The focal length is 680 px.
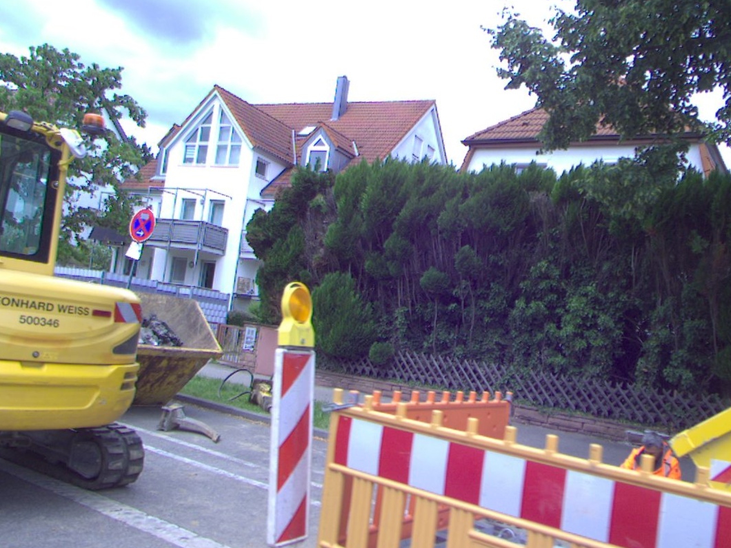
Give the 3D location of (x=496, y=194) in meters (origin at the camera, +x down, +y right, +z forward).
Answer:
(-1.38, 2.37, 12.24)

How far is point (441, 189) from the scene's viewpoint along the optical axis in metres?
12.9

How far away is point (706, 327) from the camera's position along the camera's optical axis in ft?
33.0

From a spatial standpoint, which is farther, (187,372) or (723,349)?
(723,349)

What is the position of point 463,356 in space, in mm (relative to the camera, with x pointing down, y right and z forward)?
(1498, 1865, 12747)

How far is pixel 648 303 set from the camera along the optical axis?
11.1 m

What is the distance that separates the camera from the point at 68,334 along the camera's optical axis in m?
4.65

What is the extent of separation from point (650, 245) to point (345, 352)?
636cm

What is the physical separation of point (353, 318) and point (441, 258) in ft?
7.19

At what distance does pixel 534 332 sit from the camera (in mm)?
12173

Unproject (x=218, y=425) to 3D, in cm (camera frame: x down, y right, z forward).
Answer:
(191, -188, 902)

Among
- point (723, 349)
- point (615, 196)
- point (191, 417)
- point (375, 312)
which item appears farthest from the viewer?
point (375, 312)

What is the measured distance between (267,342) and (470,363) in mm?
5111

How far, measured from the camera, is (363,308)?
47.1ft

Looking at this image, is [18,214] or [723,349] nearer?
[18,214]

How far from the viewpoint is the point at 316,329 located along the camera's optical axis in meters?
14.4

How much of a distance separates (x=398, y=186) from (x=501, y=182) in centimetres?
208

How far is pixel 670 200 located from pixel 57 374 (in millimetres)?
8771

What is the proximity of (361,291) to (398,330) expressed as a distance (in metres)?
1.23

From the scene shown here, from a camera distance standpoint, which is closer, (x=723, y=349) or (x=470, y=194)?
(x=723, y=349)

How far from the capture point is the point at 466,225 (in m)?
12.3

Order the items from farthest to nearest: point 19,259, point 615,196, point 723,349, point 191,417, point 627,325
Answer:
point 627,325, point 723,349, point 191,417, point 615,196, point 19,259

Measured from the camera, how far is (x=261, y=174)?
32533mm
